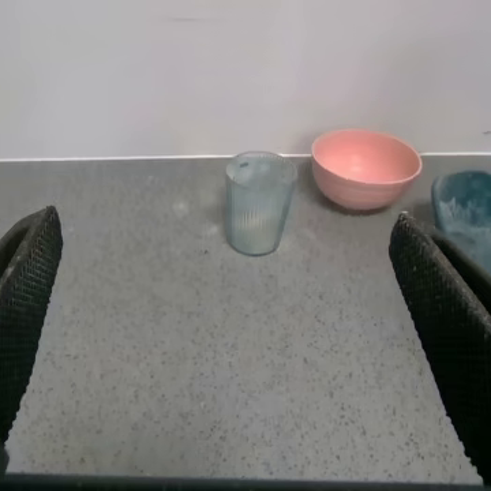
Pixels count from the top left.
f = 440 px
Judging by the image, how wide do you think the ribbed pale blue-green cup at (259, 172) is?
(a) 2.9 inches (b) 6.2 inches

(a) 2.9 inches

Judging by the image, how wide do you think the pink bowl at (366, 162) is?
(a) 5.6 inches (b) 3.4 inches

(a) 5.6 inches

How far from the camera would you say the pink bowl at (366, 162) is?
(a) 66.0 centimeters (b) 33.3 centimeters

(a) 66.0 centimeters

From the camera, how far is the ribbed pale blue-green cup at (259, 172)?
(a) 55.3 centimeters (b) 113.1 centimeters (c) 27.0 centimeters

(a) 55.3 centimeters

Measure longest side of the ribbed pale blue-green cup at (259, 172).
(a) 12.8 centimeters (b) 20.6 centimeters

(a) 12.8 centimeters

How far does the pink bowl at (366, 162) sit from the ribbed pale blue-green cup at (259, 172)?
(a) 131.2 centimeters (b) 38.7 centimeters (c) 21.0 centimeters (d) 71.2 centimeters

(c) 21.0 centimeters

